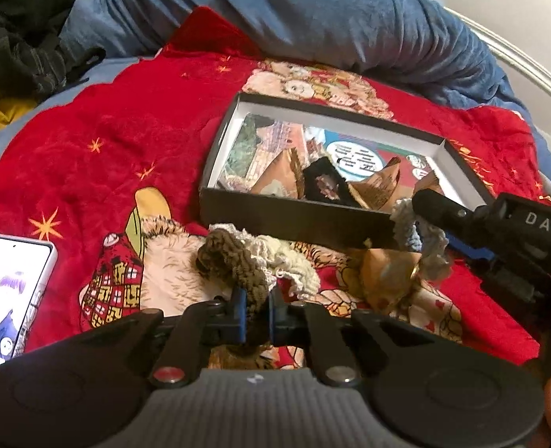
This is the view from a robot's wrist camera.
Point to a black scrunchie, then give the depth in centimetres.
(325,182), 25.4 cm
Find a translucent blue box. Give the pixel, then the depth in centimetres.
I'd need a view that shows the translucent blue box, and this one doesn't.
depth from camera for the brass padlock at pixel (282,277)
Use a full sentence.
I can't answer that: there isn't a brass padlock in the photo.
What distance separates the red blanket at pixel (101,156) from the spot at (280,65)? Tell me briefly.
Roughly 49.1 cm in a straight line.
Is it the case that the spot at (38,310) lies farther from the camera than the spot at (184,236)?
No
what depth is the brown knitted scrunchie at pixel (232,261) at
Tell me briefly.
Roughly 14.3 cm from the viewpoint.
Point to a black box, then give the depth in centimetres.
(299,220), 21.8 cm
